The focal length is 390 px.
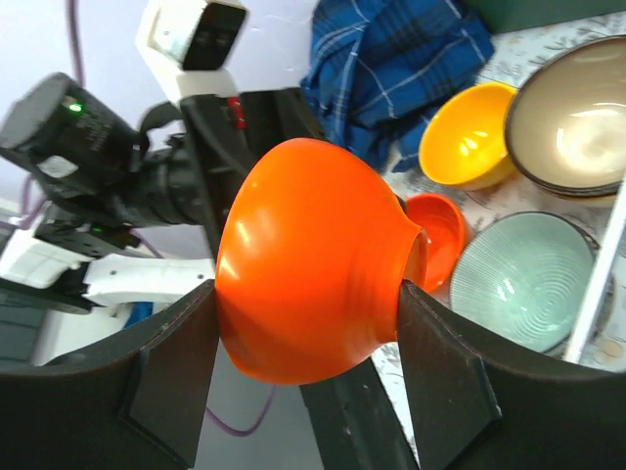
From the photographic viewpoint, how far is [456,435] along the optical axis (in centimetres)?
8.3

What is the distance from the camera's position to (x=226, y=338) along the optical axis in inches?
5.34

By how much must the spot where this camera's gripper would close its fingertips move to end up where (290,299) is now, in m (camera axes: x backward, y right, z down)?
(0.022, -0.006, 0.001)

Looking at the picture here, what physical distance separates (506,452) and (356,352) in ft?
0.255

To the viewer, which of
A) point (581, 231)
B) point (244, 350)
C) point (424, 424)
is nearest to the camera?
point (424, 424)

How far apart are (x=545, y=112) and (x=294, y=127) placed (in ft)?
0.668

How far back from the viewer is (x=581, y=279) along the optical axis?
26.7 centimetres

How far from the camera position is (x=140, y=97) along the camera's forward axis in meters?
0.610

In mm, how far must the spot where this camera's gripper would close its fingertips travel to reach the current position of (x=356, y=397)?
344

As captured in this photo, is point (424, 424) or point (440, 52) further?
point (440, 52)

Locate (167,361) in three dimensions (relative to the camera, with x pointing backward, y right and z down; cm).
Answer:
(-8.8, -3.4, 2.8)

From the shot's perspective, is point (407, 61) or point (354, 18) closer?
point (407, 61)

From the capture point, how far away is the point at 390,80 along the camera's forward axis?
50.3 centimetres

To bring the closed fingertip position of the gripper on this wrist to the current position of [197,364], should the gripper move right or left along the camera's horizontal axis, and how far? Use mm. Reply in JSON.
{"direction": "left", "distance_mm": 32}

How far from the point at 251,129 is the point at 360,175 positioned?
11.0 cm

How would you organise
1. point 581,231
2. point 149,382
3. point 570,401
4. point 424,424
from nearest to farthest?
1. point 570,401
2. point 149,382
3. point 424,424
4. point 581,231

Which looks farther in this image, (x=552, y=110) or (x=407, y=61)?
(x=407, y=61)

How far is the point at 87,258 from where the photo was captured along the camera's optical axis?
1.280 feet

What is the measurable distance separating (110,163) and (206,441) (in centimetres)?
44.9

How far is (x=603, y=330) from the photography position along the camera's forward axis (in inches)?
11.24

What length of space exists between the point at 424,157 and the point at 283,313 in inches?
13.32

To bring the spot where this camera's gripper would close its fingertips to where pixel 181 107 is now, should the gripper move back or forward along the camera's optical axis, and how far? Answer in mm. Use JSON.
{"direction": "forward", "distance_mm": 43}

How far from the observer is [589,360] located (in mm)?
287

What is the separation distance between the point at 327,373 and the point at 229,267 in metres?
0.052

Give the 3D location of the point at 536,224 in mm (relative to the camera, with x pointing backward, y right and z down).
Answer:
(-286, 168, -11)

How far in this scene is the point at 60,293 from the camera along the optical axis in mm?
475

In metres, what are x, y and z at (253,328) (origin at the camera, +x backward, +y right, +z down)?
(-0.130, -0.020, 0.030)
